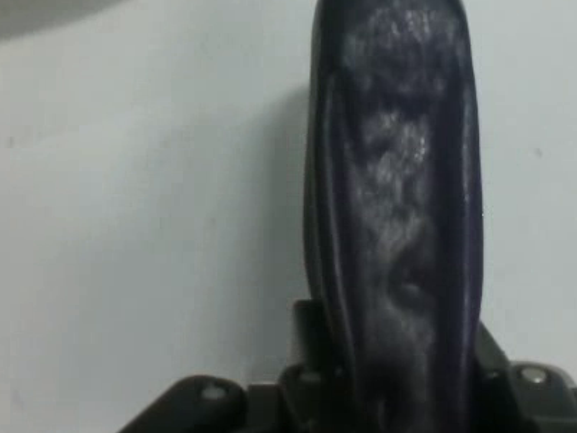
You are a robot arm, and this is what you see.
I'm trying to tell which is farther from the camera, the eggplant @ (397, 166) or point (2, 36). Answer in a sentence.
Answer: It's point (2, 36).
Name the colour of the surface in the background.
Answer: Pale grey-white
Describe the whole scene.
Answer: A long, dark purple object that looks like an eggplant extends up from the bottom of the view, between black gripper parts. Behind it is a plain, pale surface with a soft shadow to the left of the object. A darker grey patch shows in the top left corner.
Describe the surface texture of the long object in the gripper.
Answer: It is glossy, with uneven dents and wrinkles running along its length.
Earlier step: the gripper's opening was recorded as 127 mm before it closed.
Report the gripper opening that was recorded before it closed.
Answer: The gripper opening was recorded as 127 mm.
